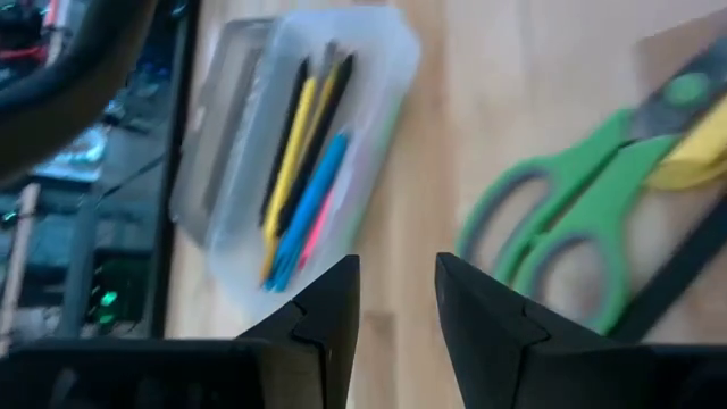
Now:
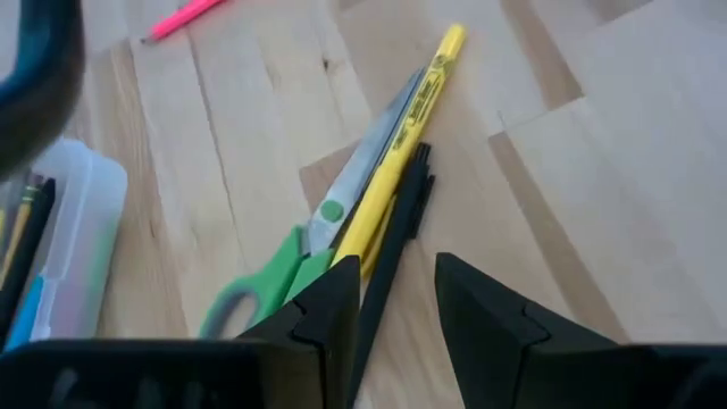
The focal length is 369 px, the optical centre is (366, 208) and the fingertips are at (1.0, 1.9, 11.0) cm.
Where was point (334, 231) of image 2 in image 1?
[688, 112]
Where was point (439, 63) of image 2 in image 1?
out of view
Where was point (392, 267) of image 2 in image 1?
out of view
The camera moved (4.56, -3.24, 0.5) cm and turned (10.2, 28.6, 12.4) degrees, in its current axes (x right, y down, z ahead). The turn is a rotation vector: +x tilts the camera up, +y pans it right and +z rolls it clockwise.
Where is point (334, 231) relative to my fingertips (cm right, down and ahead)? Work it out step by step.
Match in image 1: (688, 112)
Lens distortion: small
Without the rotation = (688, 112) rotated by (-10.2, -28.6, -12.4) degrees = (430, 160)
Shift in x = 430 - 334 = 96 px
Pixels from centre = 430 - 366 = 64 px
Depth = (focal length * move right - pixels from centre * move ahead) / shift = (369 * 4.56 - 64 * 0.5) / 96 = (1682.64 - 32) / 96 = 1650.64 / 96 = 17.2 cm
Right of the camera = (x - centre x) * depth / focal length = (334 - 366) * 17.2 / 369 = -1.5 cm
Down from the camera = (y - centre y) * depth / focal length = (231 - 208) * 17.2 / 369 = 1.1 cm
From the fingertips = (right, down, depth) - fingertips = (-1.5, 1.1, 17.2) - (1.0, 1.9, 11.0) = (-2.5, -0.8, 6.2) cm
Between the fingers? no
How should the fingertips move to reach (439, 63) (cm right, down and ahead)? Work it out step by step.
Match in image 1: out of view, so can't triangulate
Depth: about 17.1 cm
Right of the camera = (x - centre x) * depth / focal length = (439 - 366) * 17.1 / 369 = 3.4 cm
Down from the camera = (y - centre y) * depth / focal length = (63 - 208) * 17.1 / 369 = -6.7 cm
From the fingertips = (right, down, depth) - fingertips = (3.4, -6.7, 17.1) - (1.0, 1.9, 11.0) = (2.4, -8.6, 6.1) cm
Between the fingers? no
